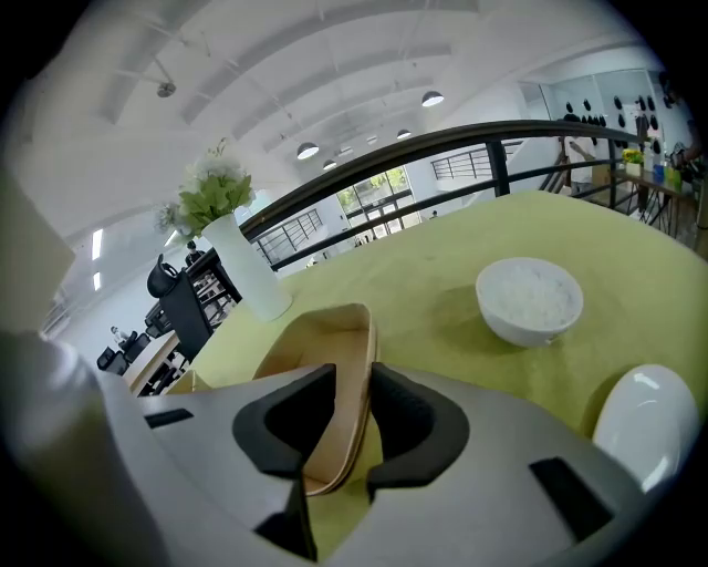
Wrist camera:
### Where in the image can you see a yellow-green tablecloth? Format: JSON
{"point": [443, 277]}

### the depth at the spot at 427,312? In centimeters, please. Format: JSON
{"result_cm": 20}

